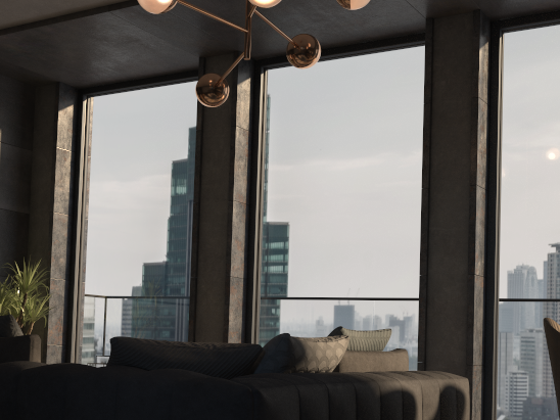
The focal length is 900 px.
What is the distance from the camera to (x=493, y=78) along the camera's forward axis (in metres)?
6.56

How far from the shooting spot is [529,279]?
626 cm

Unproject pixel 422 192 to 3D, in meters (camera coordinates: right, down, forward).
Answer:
(0.98, -0.11, 6.40)

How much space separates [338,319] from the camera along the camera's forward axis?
271 inches

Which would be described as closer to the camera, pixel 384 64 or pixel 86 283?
pixel 384 64

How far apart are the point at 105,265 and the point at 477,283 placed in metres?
3.45

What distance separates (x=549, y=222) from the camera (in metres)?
6.26

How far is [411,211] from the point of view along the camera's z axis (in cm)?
674

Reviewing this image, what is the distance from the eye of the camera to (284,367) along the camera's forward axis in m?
3.05

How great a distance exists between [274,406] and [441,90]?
4.34 metres

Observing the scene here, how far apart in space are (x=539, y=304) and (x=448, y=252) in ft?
2.25

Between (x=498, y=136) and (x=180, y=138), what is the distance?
8.95ft

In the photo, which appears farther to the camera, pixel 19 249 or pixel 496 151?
pixel 19 249

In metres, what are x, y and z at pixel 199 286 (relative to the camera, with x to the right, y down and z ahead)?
(-0.64, 0.62, 7.21)

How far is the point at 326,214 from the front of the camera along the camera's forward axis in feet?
23.2

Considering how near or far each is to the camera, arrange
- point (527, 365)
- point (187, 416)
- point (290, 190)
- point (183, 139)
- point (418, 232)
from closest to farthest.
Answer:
point (187, 416)
point (527, 365)
point (418, 232)
point (290, 190)
point (183, 139)

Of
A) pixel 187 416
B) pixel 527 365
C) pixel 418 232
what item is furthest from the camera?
pixel 418 232

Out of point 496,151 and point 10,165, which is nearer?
point 496,151

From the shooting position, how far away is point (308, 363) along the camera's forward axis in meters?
3.15

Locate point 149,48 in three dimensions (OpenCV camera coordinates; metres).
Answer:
(-1.05, -1.29, 7.29)

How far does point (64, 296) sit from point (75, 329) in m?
0.32

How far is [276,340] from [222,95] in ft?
7.74

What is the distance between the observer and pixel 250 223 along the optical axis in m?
7.33
